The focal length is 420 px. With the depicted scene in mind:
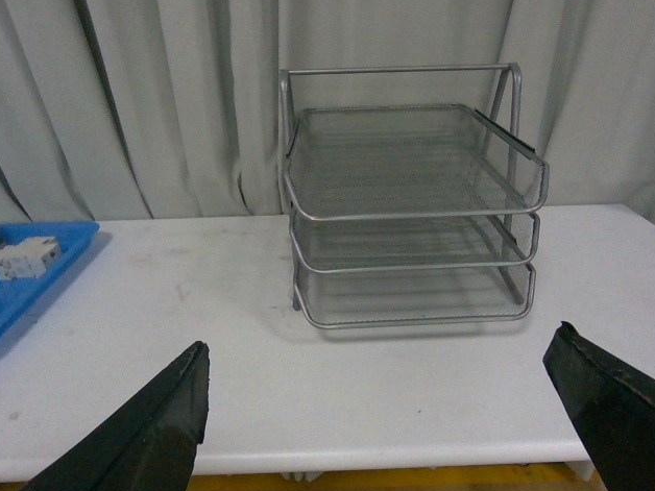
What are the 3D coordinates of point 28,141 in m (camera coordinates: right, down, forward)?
(-0.469, -0.164, 0.649)

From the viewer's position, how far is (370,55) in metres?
0.615

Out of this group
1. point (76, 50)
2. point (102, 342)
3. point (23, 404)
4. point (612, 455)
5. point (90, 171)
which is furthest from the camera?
point (90, 171)

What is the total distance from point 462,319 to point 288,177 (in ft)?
0.886

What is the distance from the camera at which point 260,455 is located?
36.2cm

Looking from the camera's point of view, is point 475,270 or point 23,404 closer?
point 23,404

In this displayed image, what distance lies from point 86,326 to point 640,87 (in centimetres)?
84.2

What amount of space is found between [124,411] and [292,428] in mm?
339

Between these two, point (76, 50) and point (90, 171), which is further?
point (90, 171)

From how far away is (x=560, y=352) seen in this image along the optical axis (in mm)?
96

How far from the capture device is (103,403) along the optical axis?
0.412 m

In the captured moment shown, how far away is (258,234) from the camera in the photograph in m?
0.695

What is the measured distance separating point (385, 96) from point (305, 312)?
1.217 ft

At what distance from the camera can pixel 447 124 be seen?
671mm

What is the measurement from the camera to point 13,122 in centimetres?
63.6

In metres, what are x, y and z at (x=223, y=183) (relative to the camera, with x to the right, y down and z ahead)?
(-0.172, -0.102, 0.689)

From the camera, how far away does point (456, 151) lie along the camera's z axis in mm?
696
